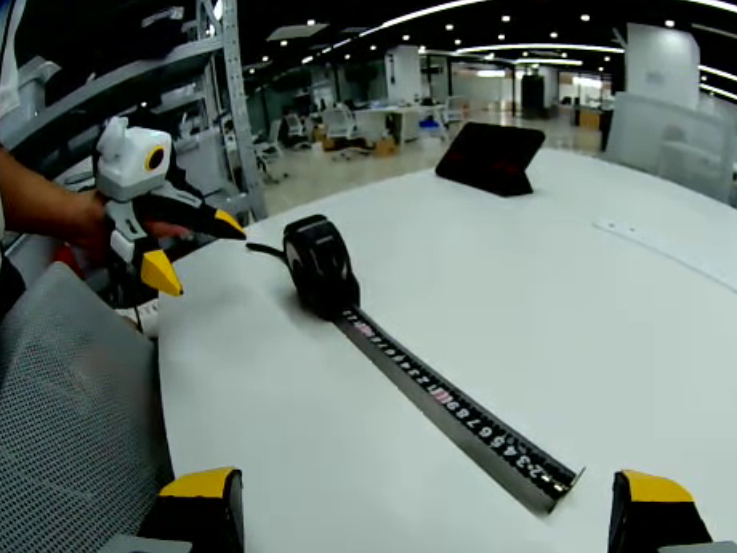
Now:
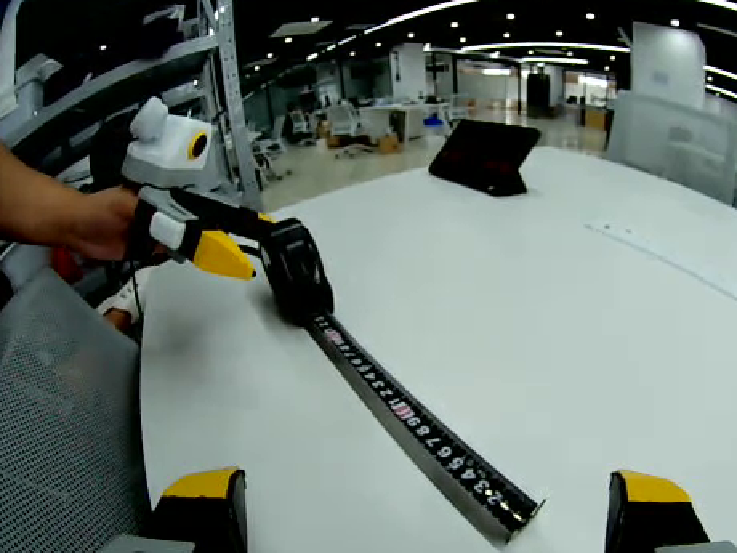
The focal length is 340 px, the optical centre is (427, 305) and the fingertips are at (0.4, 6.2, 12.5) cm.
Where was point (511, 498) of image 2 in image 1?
[551, 471]
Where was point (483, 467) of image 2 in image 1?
[522, 443]
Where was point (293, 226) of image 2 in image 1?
[320, 222]
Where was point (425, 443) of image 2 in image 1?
[466, 424]
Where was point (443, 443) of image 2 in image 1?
[483, 424]
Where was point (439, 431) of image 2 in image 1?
[478, 414]
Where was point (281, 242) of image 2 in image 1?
[310, 238]
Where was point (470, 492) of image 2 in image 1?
[513, 467]
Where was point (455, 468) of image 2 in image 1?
[497, 446]
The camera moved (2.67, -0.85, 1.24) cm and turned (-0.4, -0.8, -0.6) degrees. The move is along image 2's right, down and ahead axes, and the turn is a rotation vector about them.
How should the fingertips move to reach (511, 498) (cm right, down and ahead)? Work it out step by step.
In image 1: (551, 471)
Lens distortion: too large to triangulate
Depth by eye ≈ 15.2 cm
Right of the camera ≈ 4.4 cm
Down from the camera ≈ 10.0 cm
From the fingertips = (right, down, depth) - fingertips = (4.4, 10.0, 15.2) - (0.4, 6.2, 12.5) = (4.0, 3.8, 2.7) cm
Would closing now pinch that exact spot? no
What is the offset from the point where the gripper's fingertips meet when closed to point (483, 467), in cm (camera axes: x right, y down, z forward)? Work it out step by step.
In image 1: (522, 443)
Lens distortion: too large to triangulate
Depth by eye ≈ 17.0 cm
Right of the camera ≈ 3.0 cm
Down from the camera ≈ 8.8 cm
From the fingertips = (right, down, depth) - fingertips = (3.0, 8.8, 17.0) - (0.4, 6.2, 12.5) = (2.6, 2.6, 4.5) cm
Would closing now pinch that exact spot? no
